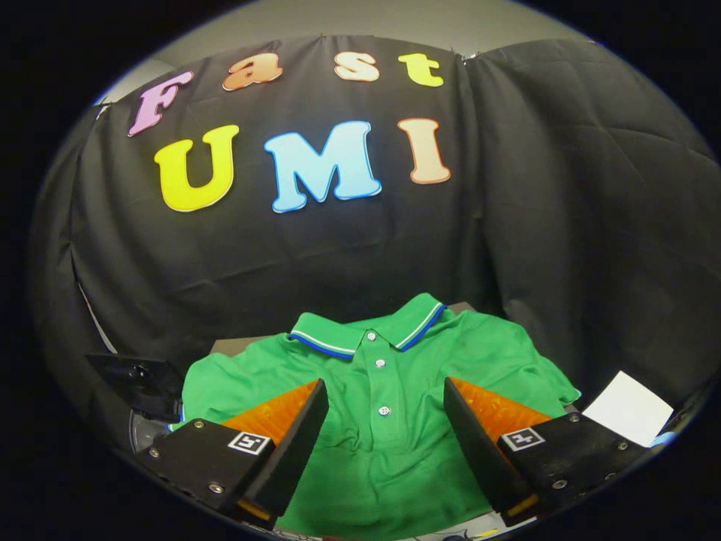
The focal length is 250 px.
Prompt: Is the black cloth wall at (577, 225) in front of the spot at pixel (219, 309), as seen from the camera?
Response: yes

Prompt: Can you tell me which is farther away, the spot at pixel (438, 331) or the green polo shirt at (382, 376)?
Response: spot at pixel (438, 331)

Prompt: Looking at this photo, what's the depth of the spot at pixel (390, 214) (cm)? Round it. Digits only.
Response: 79

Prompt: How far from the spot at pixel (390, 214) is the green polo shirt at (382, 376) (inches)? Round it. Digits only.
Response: 27

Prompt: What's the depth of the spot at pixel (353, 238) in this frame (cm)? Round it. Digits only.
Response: 78

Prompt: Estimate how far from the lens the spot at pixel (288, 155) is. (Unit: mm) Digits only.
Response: 686

